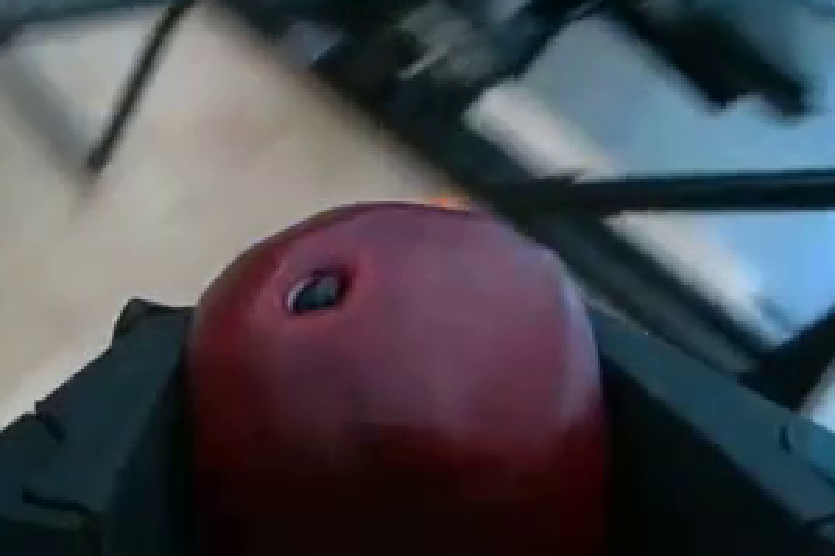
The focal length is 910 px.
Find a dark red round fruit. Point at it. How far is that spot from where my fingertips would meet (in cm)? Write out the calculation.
Where the fingertips would meet: pixel (382, 332), depth ~ 11.0 cm
Dark red round fruit: pixel (392, 364), depth ~ 8.0 cm
Forward = object depth - fingertip depth = 8.0 - 11.0 = -3.0 cm
Right of the fingertips ~ -0.2 cm
Down from the fingertips ~ -0.2 cm
Straight-line distance = sqrt(forward**2 + right**2 + down**2) = sqrt((-3.0)**2 + (-0.2)**2 + (-0.2)**2) = 3.0 cm
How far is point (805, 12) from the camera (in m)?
1.091
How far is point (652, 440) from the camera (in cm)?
8.0
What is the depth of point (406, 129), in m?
0.671
